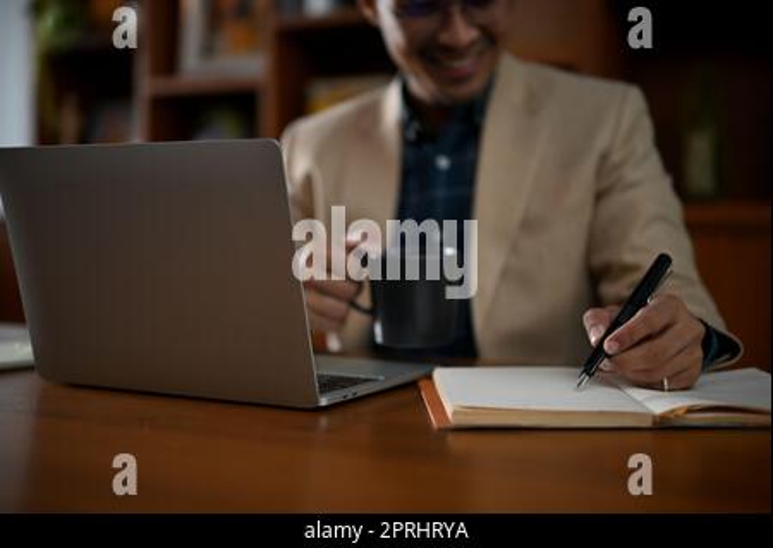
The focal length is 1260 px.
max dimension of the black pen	12.6 centimeters
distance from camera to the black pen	99.8 centimeters
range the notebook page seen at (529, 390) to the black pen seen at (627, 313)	10.1 centimeters
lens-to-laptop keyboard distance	104.9 centimeters
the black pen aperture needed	1.1 centimeters
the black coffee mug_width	8.9 centimeters
